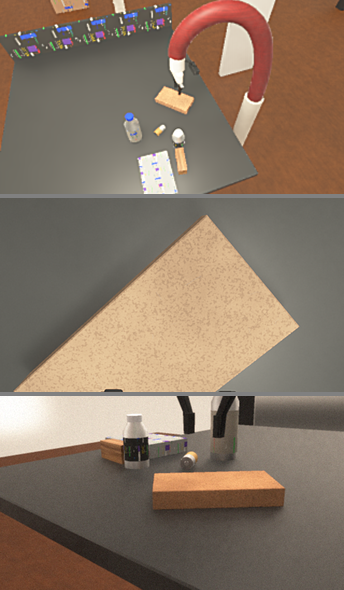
**Question:** distance from pixel <3, 209> to the box at <170, 327>?
[1] 0.07m
[2] 0.04m
[3] 0.02m
[4] 0.13m
**Answer:** 4

**Question:** distance from pixel <202, 341> to pixel <319, 316>?
[1] 0.09m
[2] 0.16m
**Answer:** 1

**Question:** distance from pixel <257, 319> to pixel <279, 278>?
[1] 0.08m
[2] 0.04m
[3] 0.02m
**Answer:** 2

**Question:** distance from pixel <135, 271> to pixel <36, 389>?
[1] 0.30m
[2] 0.18m
[3] 0.10m
**Answer:** 3

**Question:** Give me the range from the camera to the box at <170, 327>.
[1] 0.37m
[2] 0.18m
**Answer:** 2

**Question:** How far does pixel <202, 341> lie from the point of view of this shot?
[1] 0.18m
[2] 0.27m
**Answer:** 1

**Question:** distance camera pixel <279, 278>
[1] 0.08m
[2] 0.13m
[3] 0.30m
[4] 0.20m
**Answer:** 4

